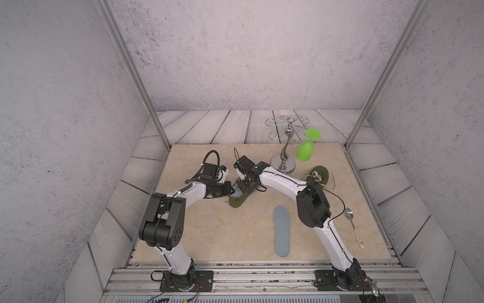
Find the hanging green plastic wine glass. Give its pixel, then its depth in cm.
(304, 150), 96.6 cm
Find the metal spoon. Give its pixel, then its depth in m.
(361, 244), 0.828 m
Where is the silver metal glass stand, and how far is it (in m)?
(286, 127), 0.924 m
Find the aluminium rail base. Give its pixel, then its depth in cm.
(251, 277), 76.1 cm
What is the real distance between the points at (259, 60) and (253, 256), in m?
0.875
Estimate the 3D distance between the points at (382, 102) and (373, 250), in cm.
70.4
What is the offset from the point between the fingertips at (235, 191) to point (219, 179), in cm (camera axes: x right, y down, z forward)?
-6.4, -7.3, -9.6
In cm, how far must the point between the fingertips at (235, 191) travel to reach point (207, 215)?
17.4
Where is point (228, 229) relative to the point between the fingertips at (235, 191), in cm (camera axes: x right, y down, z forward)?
-2.9, 16.4, -6.3
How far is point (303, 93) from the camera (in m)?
1.006
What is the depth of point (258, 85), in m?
0.977
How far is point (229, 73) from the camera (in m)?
0.927
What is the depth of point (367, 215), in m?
0.931
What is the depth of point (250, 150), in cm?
122.5
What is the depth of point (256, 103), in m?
1.048
